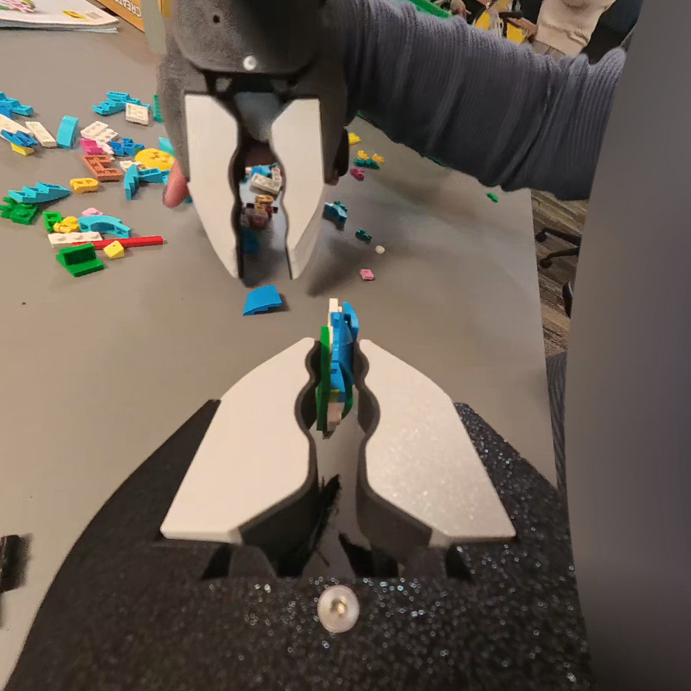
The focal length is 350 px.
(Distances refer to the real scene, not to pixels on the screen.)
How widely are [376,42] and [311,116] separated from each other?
0.389 feet

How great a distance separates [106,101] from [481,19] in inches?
100.36

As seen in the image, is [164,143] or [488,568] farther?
[164,143]

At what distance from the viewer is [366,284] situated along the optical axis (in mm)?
278

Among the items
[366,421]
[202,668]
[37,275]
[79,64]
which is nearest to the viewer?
[202,668]

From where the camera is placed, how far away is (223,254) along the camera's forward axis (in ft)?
0.67

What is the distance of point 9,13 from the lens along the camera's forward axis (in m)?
0.32

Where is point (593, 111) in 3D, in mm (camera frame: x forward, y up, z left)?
(288, 179, -192)

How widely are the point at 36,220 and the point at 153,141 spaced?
0.14 metres

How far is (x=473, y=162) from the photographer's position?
0.32m

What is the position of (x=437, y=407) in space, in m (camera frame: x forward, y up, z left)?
(0.093, -0.017, -0.025)

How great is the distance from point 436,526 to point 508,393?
21.8 centimetres

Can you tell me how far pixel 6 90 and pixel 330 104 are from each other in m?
0.26

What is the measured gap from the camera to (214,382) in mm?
174

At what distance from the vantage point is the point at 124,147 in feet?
0.87

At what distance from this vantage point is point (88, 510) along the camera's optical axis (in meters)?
0.12

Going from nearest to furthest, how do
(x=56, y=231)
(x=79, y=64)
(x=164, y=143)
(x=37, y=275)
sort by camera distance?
(x=37, y=275) → (x=56, y=231) → (x=164, y=143) → (x=79, y=64)

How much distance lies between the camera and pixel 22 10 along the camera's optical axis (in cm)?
33.8

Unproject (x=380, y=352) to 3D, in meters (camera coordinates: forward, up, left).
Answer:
(0.116, -0.003, -0.012)

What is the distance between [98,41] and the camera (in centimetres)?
37.3

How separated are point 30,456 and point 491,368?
0.27 m

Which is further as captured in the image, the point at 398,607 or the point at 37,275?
the point at 37,275

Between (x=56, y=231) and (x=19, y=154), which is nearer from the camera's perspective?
(x=56, y=231)
